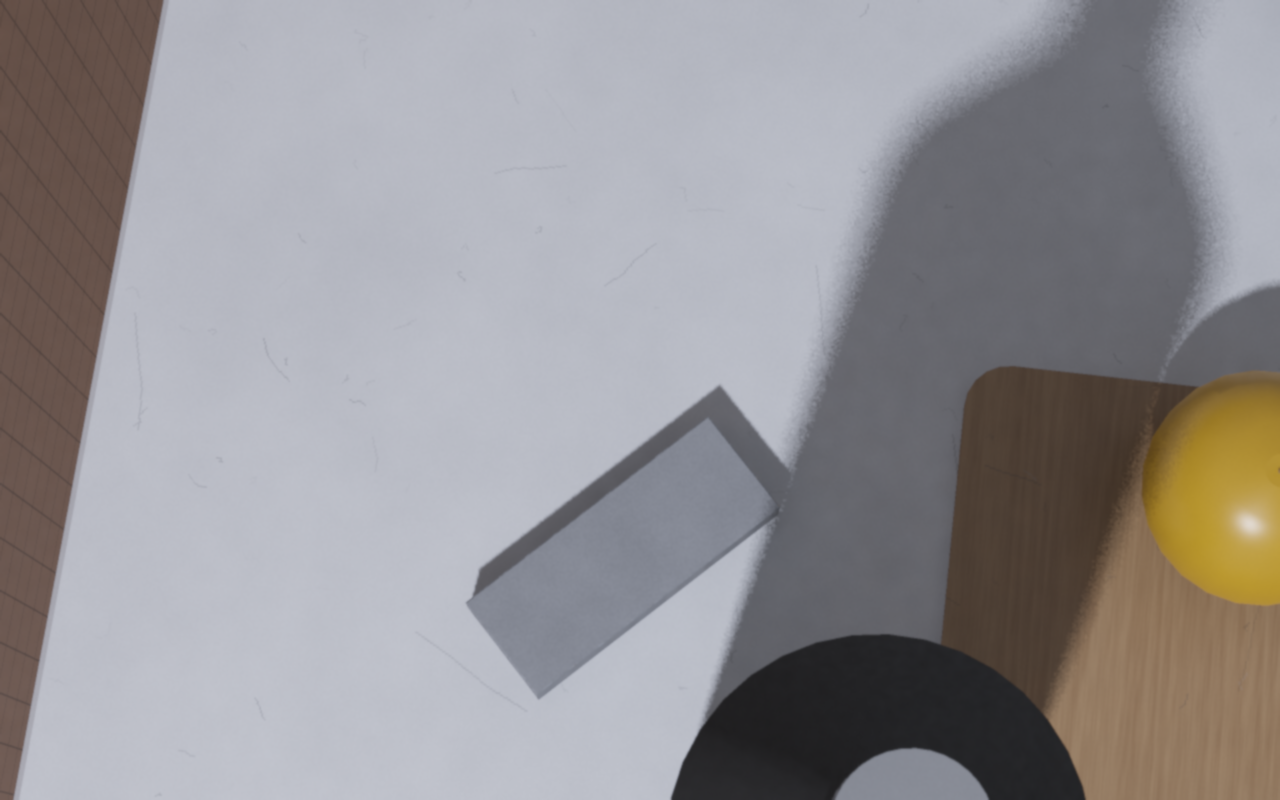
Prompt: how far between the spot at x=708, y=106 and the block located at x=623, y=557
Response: ~14.0 centimeters.

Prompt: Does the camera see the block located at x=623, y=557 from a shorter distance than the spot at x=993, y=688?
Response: Nope.

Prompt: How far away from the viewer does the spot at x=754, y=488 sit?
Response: ~84.8 centimeters.

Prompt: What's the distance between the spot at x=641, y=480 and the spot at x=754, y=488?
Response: ~3.2 centimeters.

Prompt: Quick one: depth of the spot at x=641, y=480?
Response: ~84.8 centimeters.

